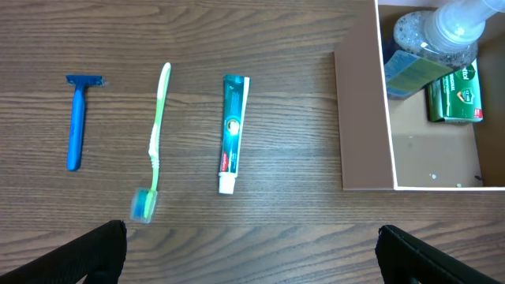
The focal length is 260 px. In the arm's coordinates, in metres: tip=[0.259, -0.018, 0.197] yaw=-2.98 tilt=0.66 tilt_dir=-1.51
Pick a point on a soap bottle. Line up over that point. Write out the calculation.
Soap bottle: at (430, 48)
Going straight down, the gripper lands at: (237, 207)
Gap right in the picture ≈ 0.170 m
Gap up in the picture ≈ 0.147 m
Picture right, in the arm's axes = (cos(yaw), sin(yaw)) = (cos(-2.98), sin(-2.98)) = (-0.987, -0.161)
Picture up, in the arm's axes = (-sin(yaw), cos(yaw)) = (0.161, -0.987)
Move = gap right * picture right + gap up * picture up = 0.170 * (-0.987, -0.161) + 0.147 * (0.161, -0.987) = (-0.144, -0.172) m
Target = tip + move = (0.259, -0.018) + (-0.144, -0.172) = (0.115, -0.190) m
Length of the move = sqrt((-0.144)^2 + (-0.172)^2) = 0.224 m
Lined up to begin with (within 0.02 m)? 0.224 >= 0.02, so no
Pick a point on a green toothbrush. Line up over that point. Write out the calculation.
Green toothbrush: at (146, 196)
Going straight down, the gripper lands at: (237, 207)
Gap right in the picture ≈ -0.100 m
Gap up in the picture ≈ 0.011 m
Picture right, in the arm's axes = (cos(yaw), sin(yaw)) = (cos(-2.98), sin(-2.98)) = (-0.987, -0.161)
Picture up, in the arm's axes = (-sin(yaw), cos(yaw)) = (0.161, -0.987)
Move = gap right * picture right + gap up * picture up = -0.100 * (-0.987, -0.161) + 0.011 * (0.161, -0.987) = (0.100, 0.005) m
Target = tip + move = (0.259, -0.018) + (0.100, 0.005) = (0.359, -0.013) m
Length of the move = sqrt(0.100^2 + 0.005^2) = 0.100 m
Lined up to begin with (within 0.02 m)? 0.100 >= 0.02, so no
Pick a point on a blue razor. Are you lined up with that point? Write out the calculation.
Blue razor: at (83, 81)
Going straight down, the gripper lands at: (237, 207)
Gap right in the picture ≈ -0.187 m
Gap up in the picture ≈ 0.142 m
Picture right, in the arm's axes = (cos(yaw), sin(yaw)) = (cos(-2.98), sin(-2.98)) = (-0.987, -0.161)
Picture up, in the arm's axes = (-sin(yaw), cos(yaw)) = (0.161, -0.987)
Move = gap right * picture right + gap up * picture up = -0.187 * (-0.987, -0.161) + 0.142 * (0.161, -0.987) = (0.207, -0.110) m
Target = tip + move = (0.259, -0.018) + (0.207, -0.110) = (0.466, -0.128) m
Length of the move = sqrt(0.207^2 + (-0.110)^2) = 0.234 m
Lined up (within 0.02 m)? 0.234 >= 0.02, so no
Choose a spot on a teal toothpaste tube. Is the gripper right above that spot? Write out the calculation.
Teal toothpaste tube: at (235, 82)
Going straight down, the gripper lands at: (237, 207)
Gap right in the picture ≈ -0.007 m
Gap up in the picture ≈ 0.150 m
Picture right, in the arm's axes = (cos(yaw), sin(yaw)) = (cos(-2.98), sin(-2.98)) = (-0.987, -0.161)
Picture up, in the arm's axes = (-sin(yaw), cos(yaw)) = (0.161, -0.987)
Move = gap right * picture right + gap up * picture up = -0.007 * (-0.987, -0.161) + 0.150 * (0.161, -0.987) = (0.031, -0.147) m
Target = tip + move = (0.259, -0.018) + (0.031, -0.147) = (0.290, -0.165) m
Length of the move = sqrt(0.031^2 + (-0.147)^2) = 0.150 m
Lined up (within 0.02 m)? 0.150 >= 0.02, so no
